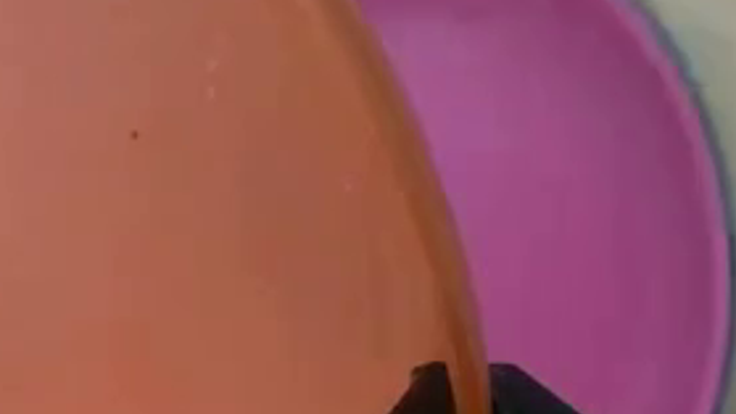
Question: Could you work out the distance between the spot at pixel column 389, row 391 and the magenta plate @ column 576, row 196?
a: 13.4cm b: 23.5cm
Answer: a

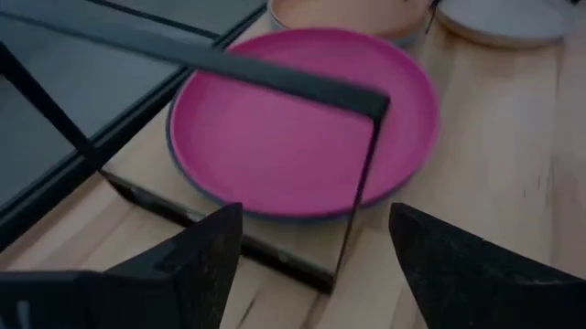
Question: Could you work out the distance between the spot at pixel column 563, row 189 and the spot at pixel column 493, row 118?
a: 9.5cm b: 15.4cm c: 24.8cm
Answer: a

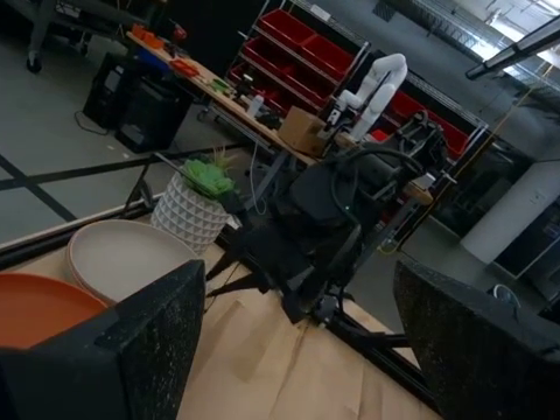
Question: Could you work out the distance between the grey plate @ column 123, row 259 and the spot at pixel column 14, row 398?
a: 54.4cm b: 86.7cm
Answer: a

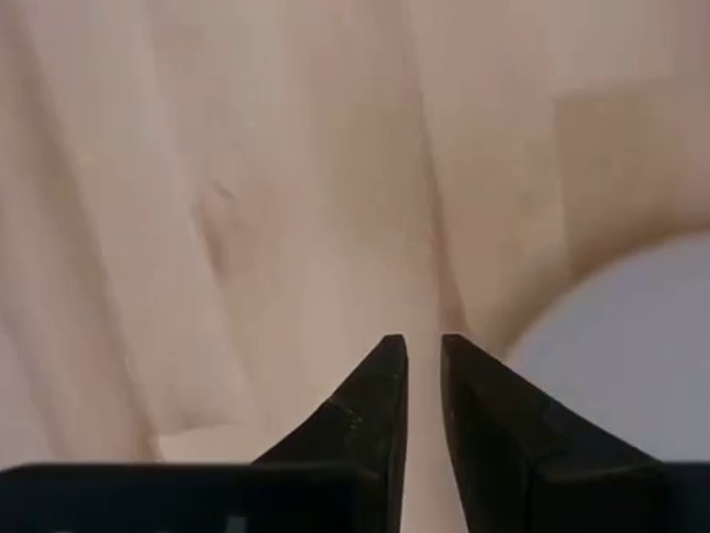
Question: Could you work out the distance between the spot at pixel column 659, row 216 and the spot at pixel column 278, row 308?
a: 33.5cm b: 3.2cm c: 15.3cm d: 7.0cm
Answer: c

